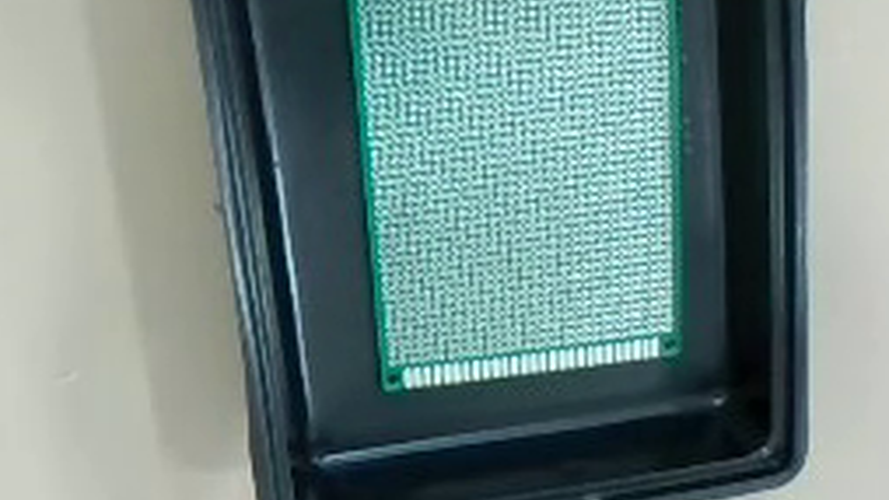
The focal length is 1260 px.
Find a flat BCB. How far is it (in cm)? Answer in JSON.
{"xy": [519, 141], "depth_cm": 30.3}
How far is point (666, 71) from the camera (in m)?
0.299
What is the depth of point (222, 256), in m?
0.312
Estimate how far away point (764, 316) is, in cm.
29.5
